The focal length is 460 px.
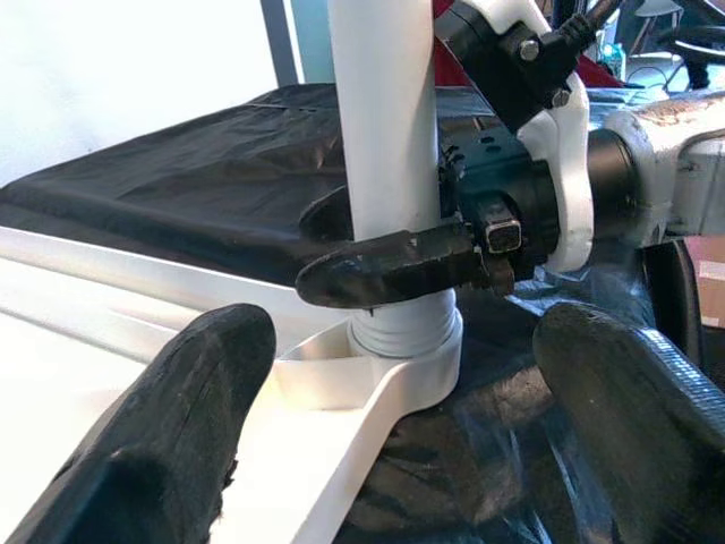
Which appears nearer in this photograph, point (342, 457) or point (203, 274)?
point (342, 457)

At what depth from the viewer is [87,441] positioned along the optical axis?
59 millimetres

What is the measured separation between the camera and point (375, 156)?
0.185 m

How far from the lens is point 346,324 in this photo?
239 mm

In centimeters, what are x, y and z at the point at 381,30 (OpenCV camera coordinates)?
(0.5, -8.3, 16.1)

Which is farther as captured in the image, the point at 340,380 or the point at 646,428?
the point at 340,380

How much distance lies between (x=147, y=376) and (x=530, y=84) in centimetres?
15.6

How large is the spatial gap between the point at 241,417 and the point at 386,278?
0.102m

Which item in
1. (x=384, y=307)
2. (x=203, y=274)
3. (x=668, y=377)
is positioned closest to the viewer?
(x=668, y=377)

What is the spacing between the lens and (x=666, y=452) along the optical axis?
65 millimetres

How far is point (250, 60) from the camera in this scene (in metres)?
0.912

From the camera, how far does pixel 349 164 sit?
0.197 meters

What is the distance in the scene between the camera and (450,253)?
7.14 inches

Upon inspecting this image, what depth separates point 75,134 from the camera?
69.7 cm

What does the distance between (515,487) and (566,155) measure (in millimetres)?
135

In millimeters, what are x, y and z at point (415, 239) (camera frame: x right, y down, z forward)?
(19, -12, 186)

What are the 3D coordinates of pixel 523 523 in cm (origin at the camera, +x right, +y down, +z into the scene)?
(6.1, 9.8, 17.8)

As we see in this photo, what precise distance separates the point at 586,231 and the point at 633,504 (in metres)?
0.127

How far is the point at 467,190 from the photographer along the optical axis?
0.622ft

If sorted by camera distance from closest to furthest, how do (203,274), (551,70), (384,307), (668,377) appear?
1. (668,377)
2. (551,70)
3. (384,307)
4. (203,274)

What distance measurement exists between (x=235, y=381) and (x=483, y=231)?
0.399ft

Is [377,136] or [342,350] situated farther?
[342,350]

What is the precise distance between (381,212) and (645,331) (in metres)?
0.133
